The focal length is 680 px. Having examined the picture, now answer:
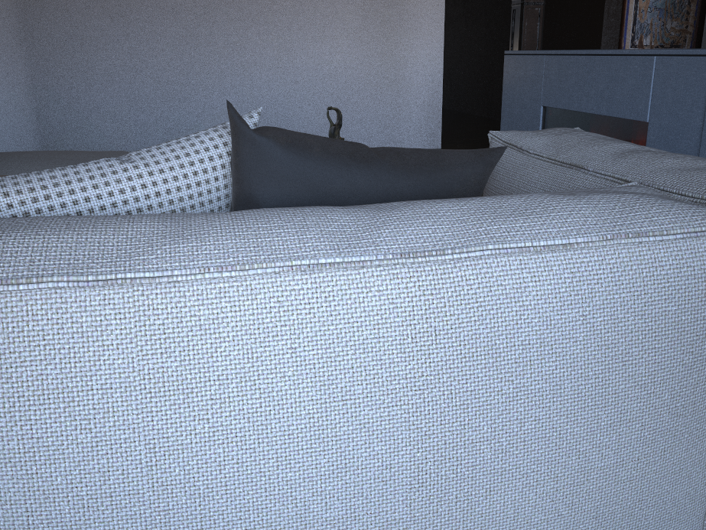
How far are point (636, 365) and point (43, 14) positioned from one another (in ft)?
18.1

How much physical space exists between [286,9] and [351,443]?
5.32 metres

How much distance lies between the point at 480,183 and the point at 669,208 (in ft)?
1.03

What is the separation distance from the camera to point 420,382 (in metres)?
0.77

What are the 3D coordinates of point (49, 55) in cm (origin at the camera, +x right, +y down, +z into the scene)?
(-235, -162, 526)

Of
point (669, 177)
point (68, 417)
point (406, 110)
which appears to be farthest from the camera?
point (406, 110)

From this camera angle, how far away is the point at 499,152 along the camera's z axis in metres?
1.13

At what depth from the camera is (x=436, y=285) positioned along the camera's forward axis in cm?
77

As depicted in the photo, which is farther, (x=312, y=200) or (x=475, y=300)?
(x=312, y=200)

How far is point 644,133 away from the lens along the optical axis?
2.70 m

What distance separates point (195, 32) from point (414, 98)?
192 cm

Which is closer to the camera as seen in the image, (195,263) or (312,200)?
(195,263)

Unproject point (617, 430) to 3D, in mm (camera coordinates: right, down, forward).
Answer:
(330, 207, 844)

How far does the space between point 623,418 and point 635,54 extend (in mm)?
2276

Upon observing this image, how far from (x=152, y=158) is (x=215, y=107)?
4.84 meters

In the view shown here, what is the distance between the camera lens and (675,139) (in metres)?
2.51

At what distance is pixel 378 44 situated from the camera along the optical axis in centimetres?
577

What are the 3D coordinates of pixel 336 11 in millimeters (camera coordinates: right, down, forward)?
(-139, -2092, 5618)

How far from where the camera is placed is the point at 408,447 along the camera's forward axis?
773 millimetres

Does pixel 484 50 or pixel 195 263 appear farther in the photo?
pixel 484 50

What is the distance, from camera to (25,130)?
17.7 feet

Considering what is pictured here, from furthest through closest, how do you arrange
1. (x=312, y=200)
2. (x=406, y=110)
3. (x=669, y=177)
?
1. (x=406, y=110)
2. (x=669, y=177)
3. (x=312, y=200)

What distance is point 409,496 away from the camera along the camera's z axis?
0.78m
